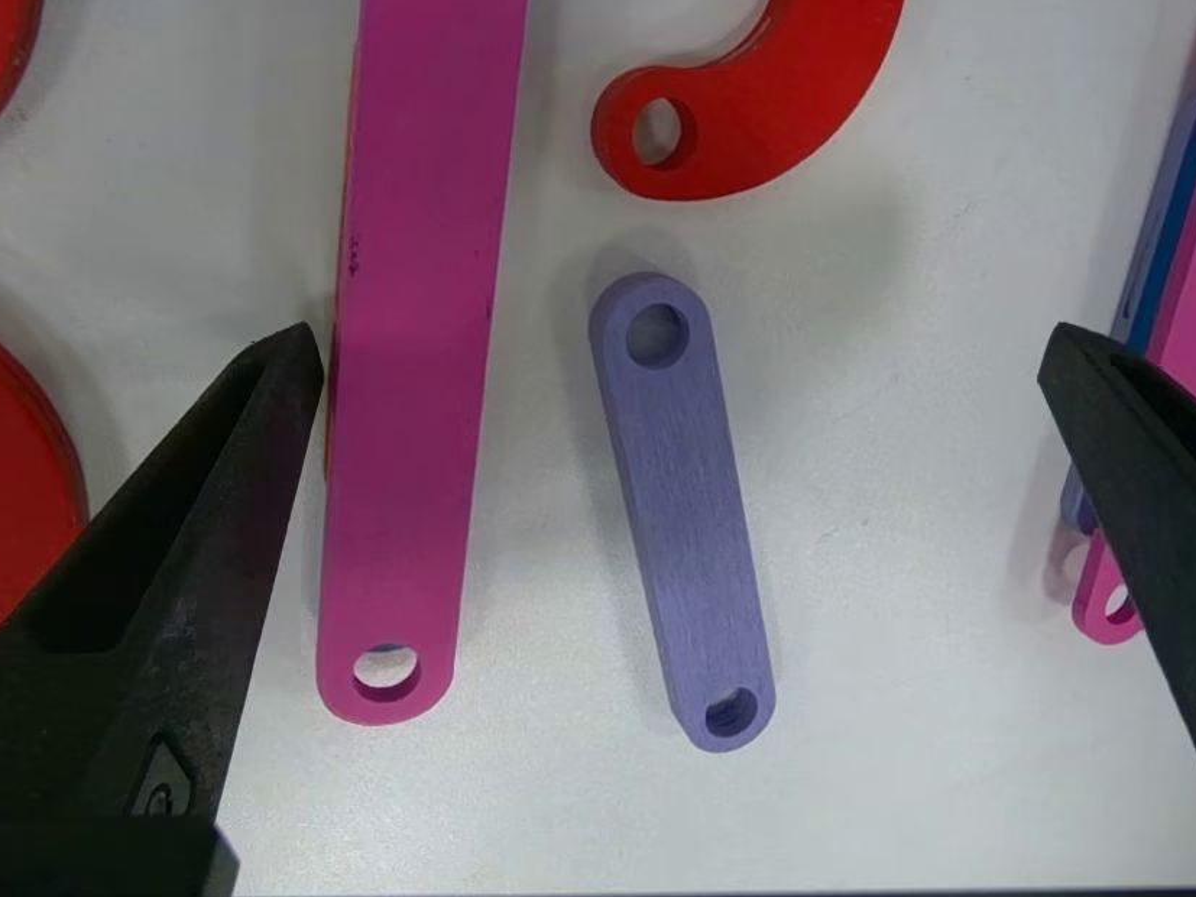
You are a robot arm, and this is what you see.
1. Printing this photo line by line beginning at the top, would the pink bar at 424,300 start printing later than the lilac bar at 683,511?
no
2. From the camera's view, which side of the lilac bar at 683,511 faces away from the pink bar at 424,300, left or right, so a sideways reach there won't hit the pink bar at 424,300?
right
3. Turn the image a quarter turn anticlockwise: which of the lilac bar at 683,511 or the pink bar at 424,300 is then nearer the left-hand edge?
the pink bar
